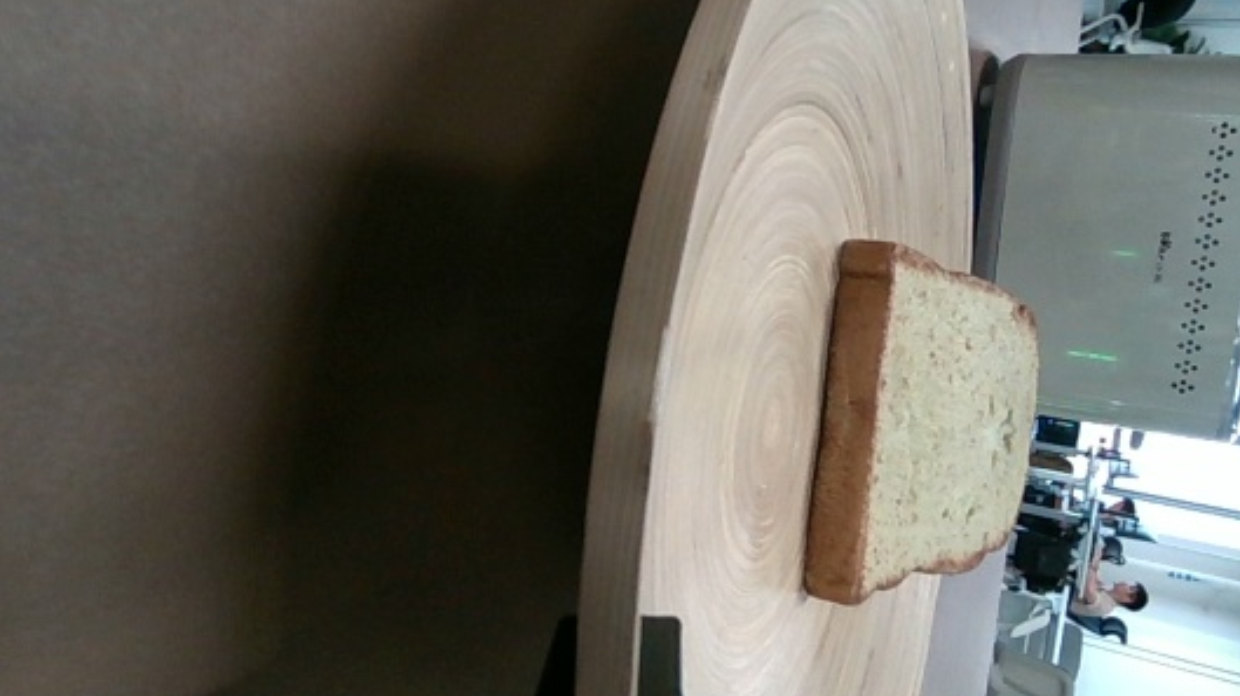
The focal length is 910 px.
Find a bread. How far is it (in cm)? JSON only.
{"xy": [934, 350], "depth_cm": 28.8}
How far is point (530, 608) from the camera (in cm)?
19.9
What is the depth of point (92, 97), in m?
0.103
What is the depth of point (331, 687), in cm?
14.9
